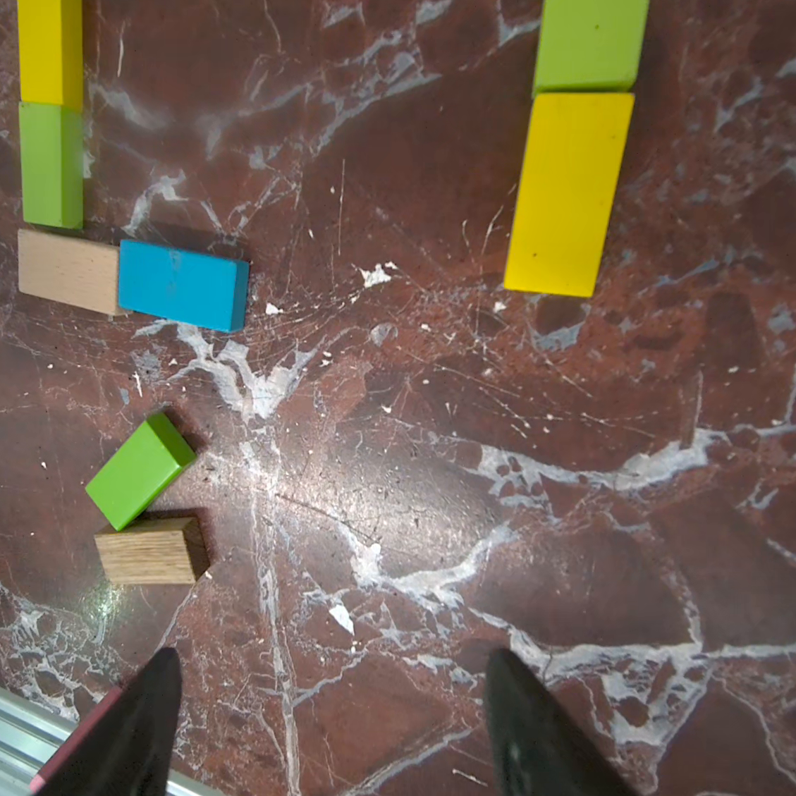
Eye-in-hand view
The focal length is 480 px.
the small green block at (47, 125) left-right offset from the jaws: Left: 132 millimetres.
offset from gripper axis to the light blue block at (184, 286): Left: 68 millimetres, then up: 34 millimetres.
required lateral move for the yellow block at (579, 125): Right.
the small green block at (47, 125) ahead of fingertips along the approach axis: 183 millimetres.
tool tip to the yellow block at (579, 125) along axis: 116 millimetres.
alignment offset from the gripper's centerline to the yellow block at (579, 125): Right: 81 millimetres, then up: 93 millimetres.
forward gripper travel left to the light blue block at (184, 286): 149 millimetres.
